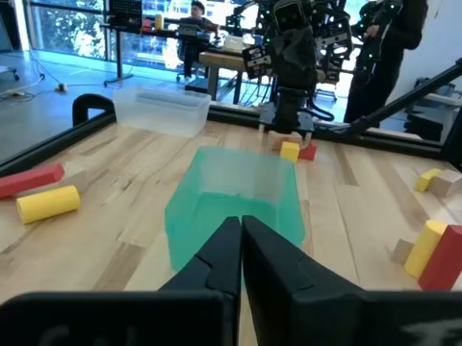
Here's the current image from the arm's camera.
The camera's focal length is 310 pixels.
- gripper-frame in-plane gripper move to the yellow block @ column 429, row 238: right: 0.212 m, then down: 0.112 m
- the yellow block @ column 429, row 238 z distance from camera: 0.315 m
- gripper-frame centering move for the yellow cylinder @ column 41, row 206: left: 0.197 m, then down: 0.092 m
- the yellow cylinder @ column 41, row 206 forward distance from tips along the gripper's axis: 0.212 m
